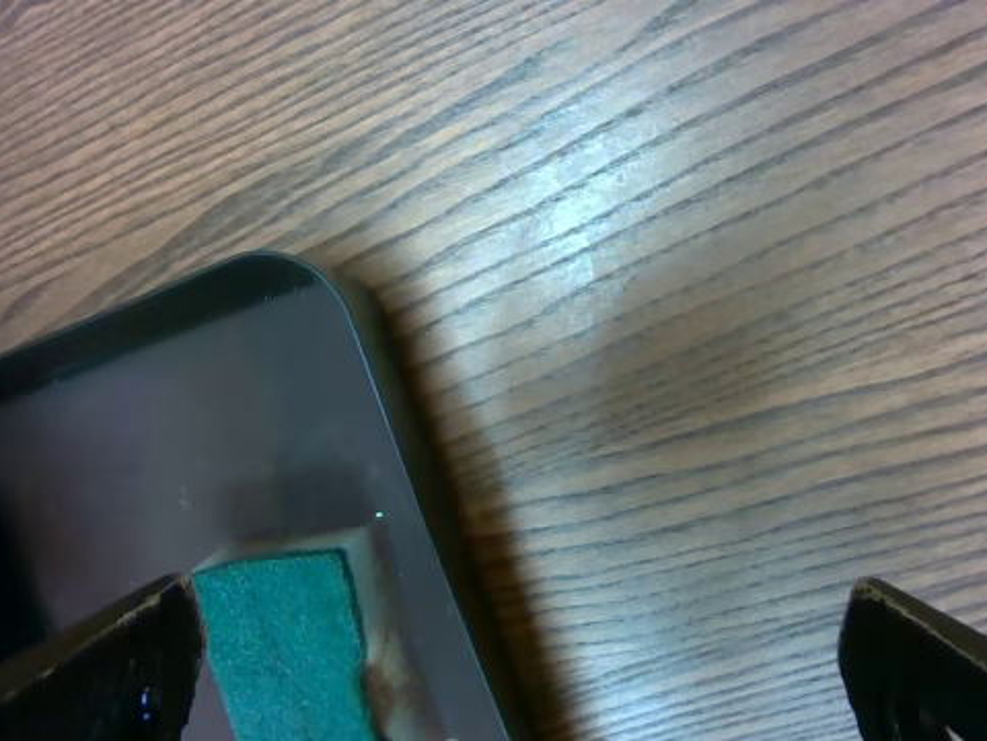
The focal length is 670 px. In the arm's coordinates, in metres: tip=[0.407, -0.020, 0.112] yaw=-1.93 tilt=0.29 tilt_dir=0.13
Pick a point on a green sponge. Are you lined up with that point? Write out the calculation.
Green sponge: pixel (280, 610)
Where the gripper would land: (571, 414)
Error right in the picture ≈ -0.088 m
Error up in the picture ≈ -0.060 m
Picture right, in the arm's axes = (cos(yaw), sin(yaw)) = (cos(-1.93), sin(-1.93)) = (-0.352, -0.936)
Picture up, in the arm's axes = (-sin(yaw), cos(yaw)) = (0.936, -0.352)
Move = error right · picture right + error up · picture up = -0.088 · (-0.352, -0.936) + (-0.060) · (0.936, -0.352) = (-0.025, 0.103) m
Goal = tip + move = (0.407, -0.020) + (-0.025, 0.103) = (0.382, 0.083) m
Length of the move = √((-0.025)² + 0.103²) = 0.106 m
Lined up (within 0.02 m)? 0.106 ≥ 0.02, so no
